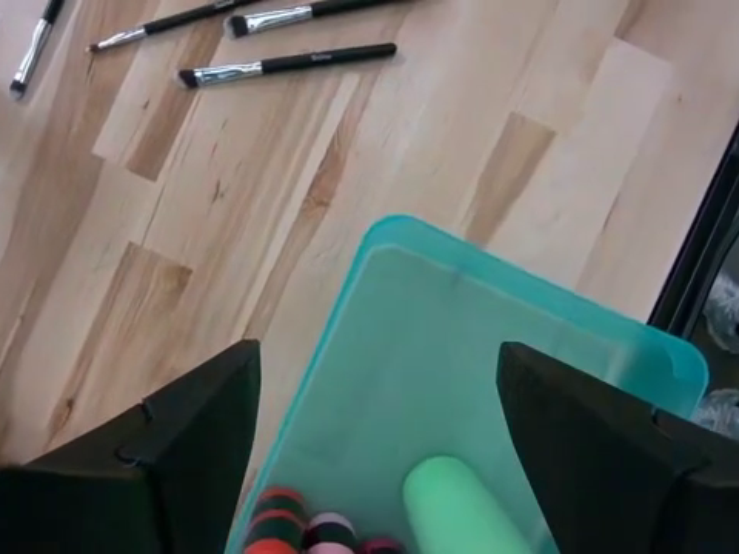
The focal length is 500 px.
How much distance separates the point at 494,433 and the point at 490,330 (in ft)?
0.213

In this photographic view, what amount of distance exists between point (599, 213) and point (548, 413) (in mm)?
273

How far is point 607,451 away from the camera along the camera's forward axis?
0.230 ft

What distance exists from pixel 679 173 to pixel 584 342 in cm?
12.3

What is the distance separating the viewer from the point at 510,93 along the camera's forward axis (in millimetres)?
318

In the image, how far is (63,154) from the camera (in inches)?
11.56

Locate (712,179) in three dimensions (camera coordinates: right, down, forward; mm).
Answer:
(216, -62, 330)

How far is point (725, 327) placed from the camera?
121.7 centimetres

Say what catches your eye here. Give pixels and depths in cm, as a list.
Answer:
- pale green bottle (451,505): 25.5 cm

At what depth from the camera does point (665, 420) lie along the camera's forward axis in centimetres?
7.2

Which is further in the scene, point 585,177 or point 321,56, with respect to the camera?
point 585,177

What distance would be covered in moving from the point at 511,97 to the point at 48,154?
11.42 inches

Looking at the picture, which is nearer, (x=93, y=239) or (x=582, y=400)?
(x=582, y=400)

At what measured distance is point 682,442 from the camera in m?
0.065

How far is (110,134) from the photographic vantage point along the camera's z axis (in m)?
0.296

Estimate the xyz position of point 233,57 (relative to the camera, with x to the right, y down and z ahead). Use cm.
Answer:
(-8.4, -13.6, 30.2)

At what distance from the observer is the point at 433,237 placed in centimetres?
31.3

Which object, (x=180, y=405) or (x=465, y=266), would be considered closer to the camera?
(x=180, y=405)
